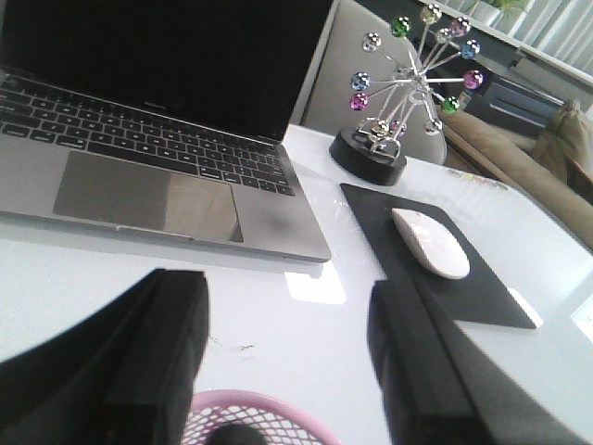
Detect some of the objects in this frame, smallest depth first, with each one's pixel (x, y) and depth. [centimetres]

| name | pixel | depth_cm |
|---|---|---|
| pink mesh basket | [282, 423] | 15.2 |
| white computer mouse | [433, 245] | 46.5 |
| black mouse pad | [481, 297] | 46.6 |
| gray laptop | [170, 118] | 49.4 |
| black round object | [351, 153] | 59.5 |
| colorful ball kinetic sculpture | [371, 151] | 60.2 |
| gray sofa | [555, 169] | 145.5 |
| brown cushion | [566, 145] | 148.8 |

